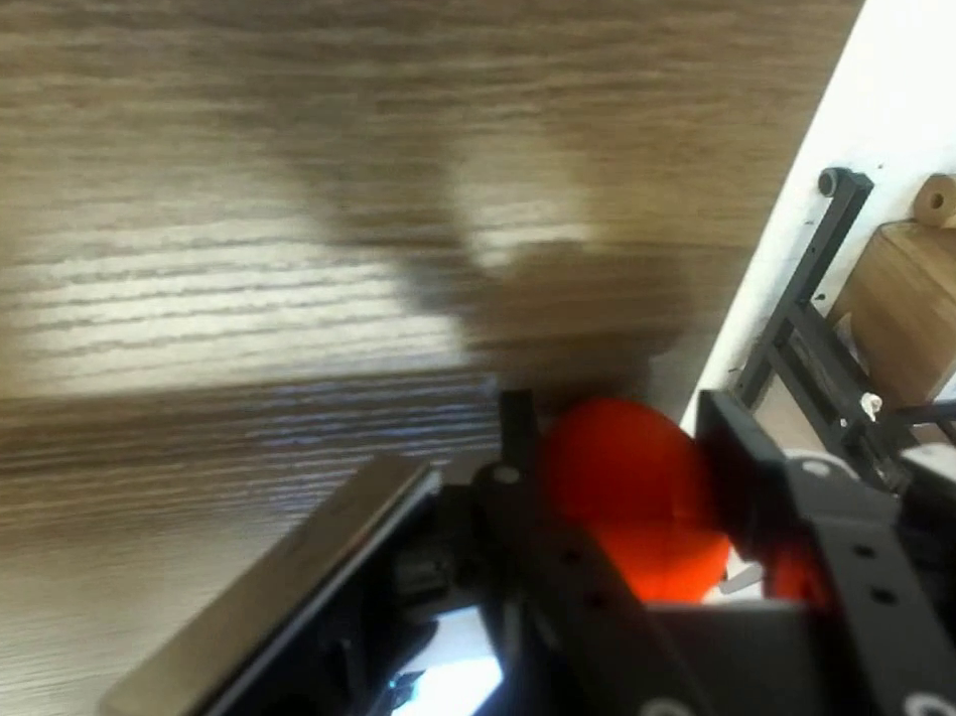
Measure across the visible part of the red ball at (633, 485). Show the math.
Actual span ≈ 4.8 cm
Edge pixels: (566, 412), (721, 579)
Span in the image = √((721 − 566)² + (579 − 412)²) = 228 px
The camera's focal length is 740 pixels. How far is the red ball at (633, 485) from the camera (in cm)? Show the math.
Distance = focal length × actual span / span in the image = 740 × 4.8 / 228 = 15.6 cm
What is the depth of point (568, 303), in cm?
15.5
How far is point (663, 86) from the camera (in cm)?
12.2
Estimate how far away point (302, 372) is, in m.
0.15
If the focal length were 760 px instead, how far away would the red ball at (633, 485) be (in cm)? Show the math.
Distance = focal length × actual span / span in the image = 760 × 4.8 / 228 = 16.0 cm
